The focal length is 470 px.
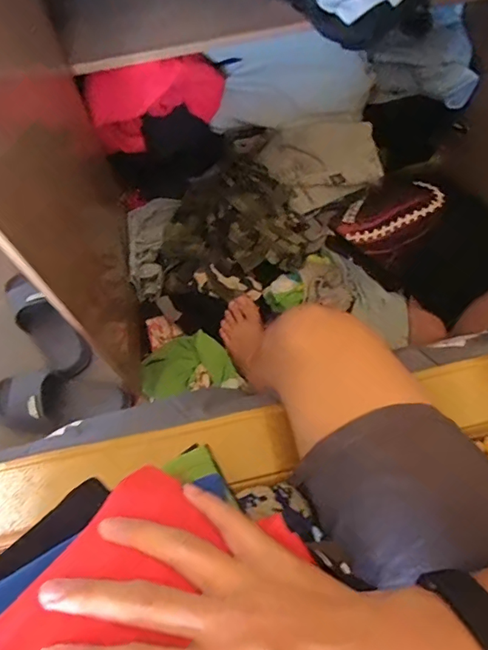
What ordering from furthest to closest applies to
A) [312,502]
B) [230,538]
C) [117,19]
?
[117,19] > [312,502] > [230,538]

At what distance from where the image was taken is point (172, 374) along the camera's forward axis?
39.82 inches

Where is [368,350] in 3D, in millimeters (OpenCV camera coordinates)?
(127, 26, 480)

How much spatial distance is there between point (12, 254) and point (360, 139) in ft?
2.748

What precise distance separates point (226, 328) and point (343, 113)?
1.770 feet

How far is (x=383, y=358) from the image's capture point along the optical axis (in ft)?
1.577

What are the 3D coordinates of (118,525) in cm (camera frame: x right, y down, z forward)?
(-7.7, 12.3, 28.9)

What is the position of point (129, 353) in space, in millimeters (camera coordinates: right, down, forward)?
(-256, 63, 1050)

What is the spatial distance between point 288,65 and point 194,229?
388 mm

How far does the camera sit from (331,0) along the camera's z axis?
843 millimetres

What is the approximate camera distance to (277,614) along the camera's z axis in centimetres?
24.2

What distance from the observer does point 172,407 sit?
544mm

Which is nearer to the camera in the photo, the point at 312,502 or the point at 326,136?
the point at 312,502

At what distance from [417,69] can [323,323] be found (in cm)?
84.9

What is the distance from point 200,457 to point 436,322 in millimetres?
770

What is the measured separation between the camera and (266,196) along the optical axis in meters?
0.991

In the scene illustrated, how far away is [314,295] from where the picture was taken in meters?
0.925

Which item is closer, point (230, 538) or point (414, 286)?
point (230, 538)

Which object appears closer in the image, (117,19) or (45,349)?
(117,19)

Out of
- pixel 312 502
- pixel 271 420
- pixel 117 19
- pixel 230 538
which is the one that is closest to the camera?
pixel 230 538

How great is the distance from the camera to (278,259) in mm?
979

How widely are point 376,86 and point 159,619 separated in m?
1.168

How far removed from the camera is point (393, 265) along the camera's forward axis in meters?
1.025
